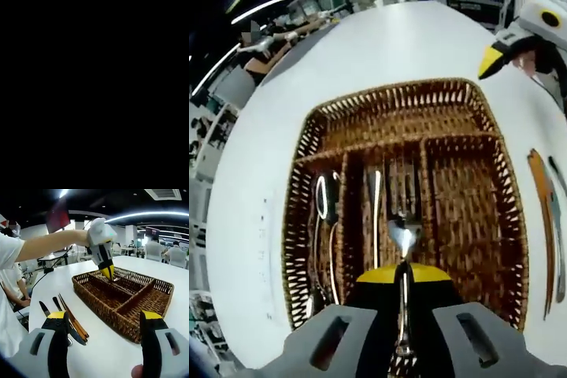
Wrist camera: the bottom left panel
**What distance separates the tray at pixel [102, 303] from the camera?**
18.8 centimetres

**Work out whether the point at [128, 242] or the knives at pixel [44, 307] is the more distant one.**
the point at [128, 242]

**distance camera the point at [149, 245]**
164.6 centimetres

**Distance, the knives at pixel [44, 307] to the tray at pixel [102, 303]?**
20.7 centimetres

**Is the point at [120, 272] more in the foreground than the point at [124, 212]? Return a boolean.**
true

